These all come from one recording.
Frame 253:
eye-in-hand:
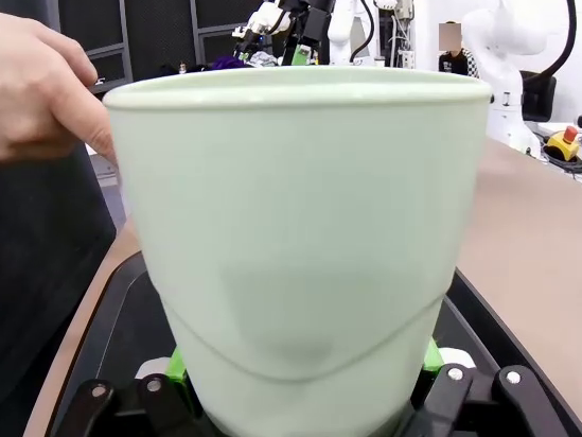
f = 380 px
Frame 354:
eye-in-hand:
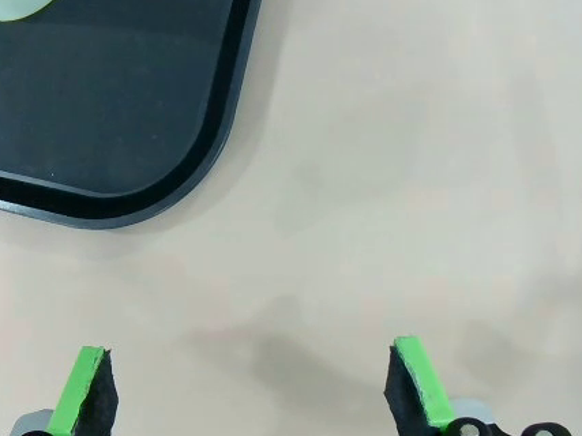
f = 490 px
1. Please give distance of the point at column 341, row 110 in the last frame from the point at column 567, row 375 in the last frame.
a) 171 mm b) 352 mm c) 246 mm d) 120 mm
a) 171 mm
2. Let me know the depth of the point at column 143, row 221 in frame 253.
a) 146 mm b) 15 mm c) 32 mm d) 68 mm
d) 68 mm
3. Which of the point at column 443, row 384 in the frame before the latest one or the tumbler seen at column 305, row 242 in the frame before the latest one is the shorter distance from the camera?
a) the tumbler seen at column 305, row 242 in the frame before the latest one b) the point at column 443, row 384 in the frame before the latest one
a) the tumbler seen at column 305, row 242 in the frame before the latest one
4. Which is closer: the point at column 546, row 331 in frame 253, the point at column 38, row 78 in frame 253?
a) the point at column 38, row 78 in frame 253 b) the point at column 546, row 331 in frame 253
a) the point at column 38, row 78 in frame 253
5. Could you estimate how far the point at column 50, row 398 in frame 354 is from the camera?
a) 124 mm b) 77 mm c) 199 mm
c) 199 mm
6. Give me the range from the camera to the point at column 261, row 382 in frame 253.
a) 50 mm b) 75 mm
b) 75 mm
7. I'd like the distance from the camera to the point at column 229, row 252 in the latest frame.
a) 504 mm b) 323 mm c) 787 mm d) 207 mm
d) 207 mm
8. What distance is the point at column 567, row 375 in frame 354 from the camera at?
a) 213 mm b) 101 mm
a) 213 mm
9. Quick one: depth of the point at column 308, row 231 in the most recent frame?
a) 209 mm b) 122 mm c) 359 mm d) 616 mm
a) 209 mm
